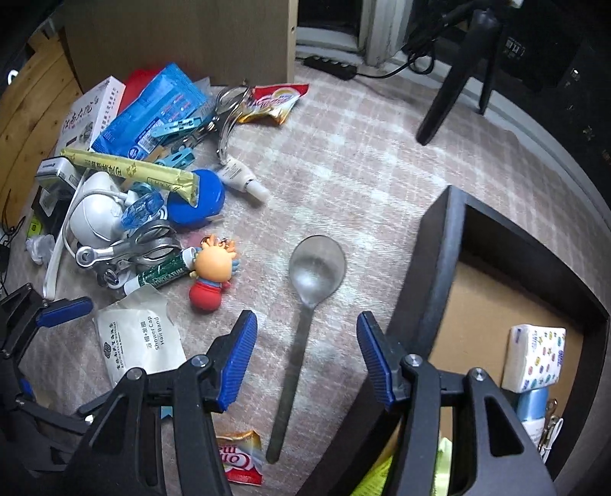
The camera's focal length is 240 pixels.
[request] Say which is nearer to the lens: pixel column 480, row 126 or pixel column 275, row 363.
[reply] Pixel column 275, row 363.
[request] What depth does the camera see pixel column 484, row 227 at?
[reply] 12.6 centimetres.
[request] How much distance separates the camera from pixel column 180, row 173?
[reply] 14.5 centimetres.
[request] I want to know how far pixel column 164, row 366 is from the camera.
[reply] 13.2 centimetres.
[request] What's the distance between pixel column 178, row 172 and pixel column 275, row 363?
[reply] 15.2 centimetres.
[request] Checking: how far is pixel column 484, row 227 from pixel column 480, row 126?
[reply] 19.4 centimetres.
